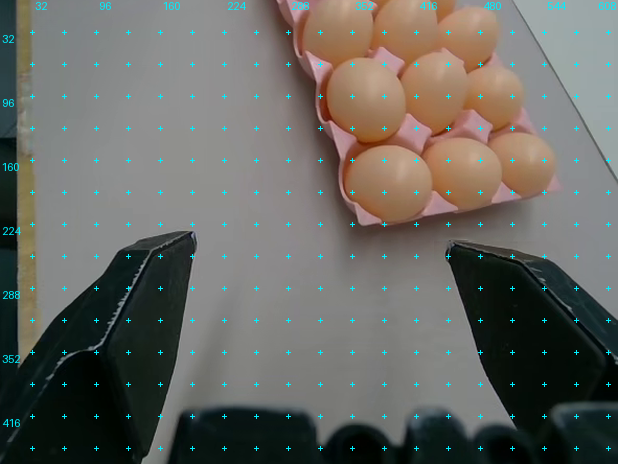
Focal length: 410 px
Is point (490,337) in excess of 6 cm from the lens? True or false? true
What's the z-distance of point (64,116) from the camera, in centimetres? 22.7 cm
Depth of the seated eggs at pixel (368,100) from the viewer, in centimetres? 21.1 cm
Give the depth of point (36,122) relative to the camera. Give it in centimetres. 21.9 cm
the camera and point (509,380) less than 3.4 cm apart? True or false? false
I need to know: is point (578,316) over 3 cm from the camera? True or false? true
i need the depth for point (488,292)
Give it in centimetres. 8.7 cm
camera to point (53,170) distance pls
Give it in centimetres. 21.2 cm
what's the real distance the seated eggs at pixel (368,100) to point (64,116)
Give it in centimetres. 17.0 cm
